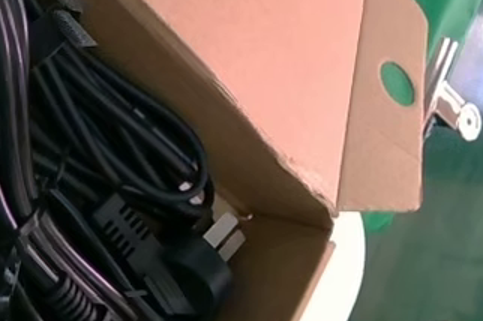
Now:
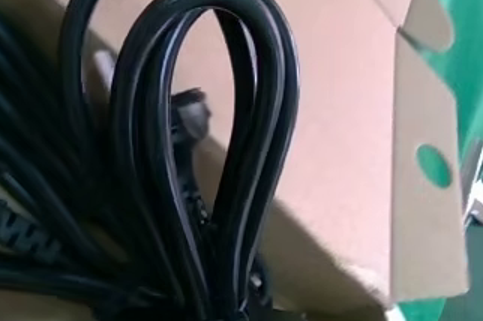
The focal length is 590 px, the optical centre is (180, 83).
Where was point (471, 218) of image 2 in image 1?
[434, 119]
